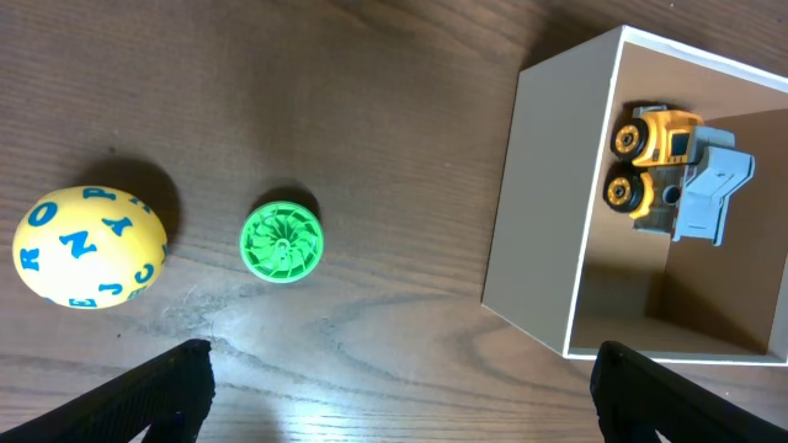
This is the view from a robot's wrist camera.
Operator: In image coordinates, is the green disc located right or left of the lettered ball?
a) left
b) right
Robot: b
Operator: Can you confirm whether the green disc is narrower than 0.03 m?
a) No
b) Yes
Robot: a
